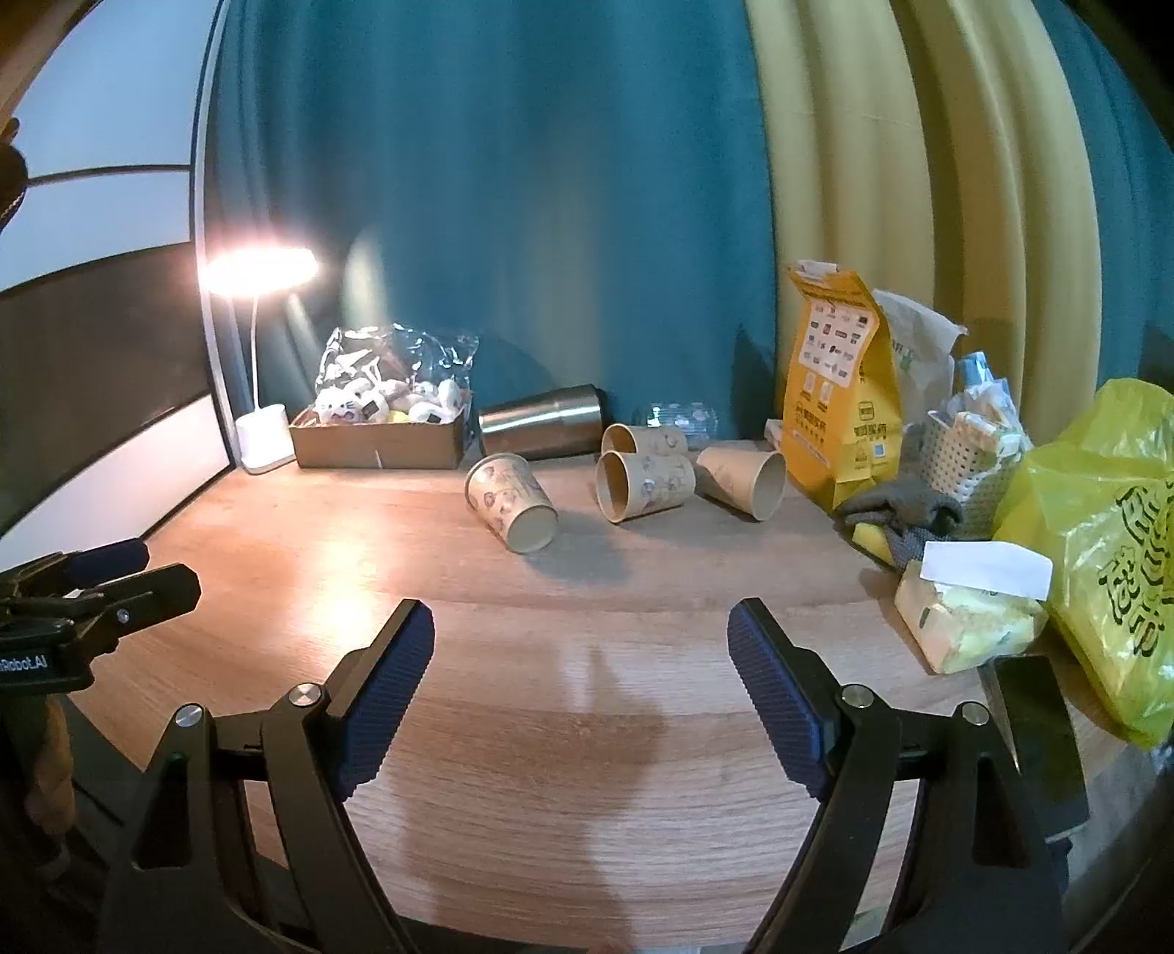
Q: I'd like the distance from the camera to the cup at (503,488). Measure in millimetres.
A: 404
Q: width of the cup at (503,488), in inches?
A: 2.4
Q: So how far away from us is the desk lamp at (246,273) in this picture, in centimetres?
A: 42.4
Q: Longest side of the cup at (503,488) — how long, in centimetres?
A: 10.3
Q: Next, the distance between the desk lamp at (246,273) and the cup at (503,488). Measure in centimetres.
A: 45.7
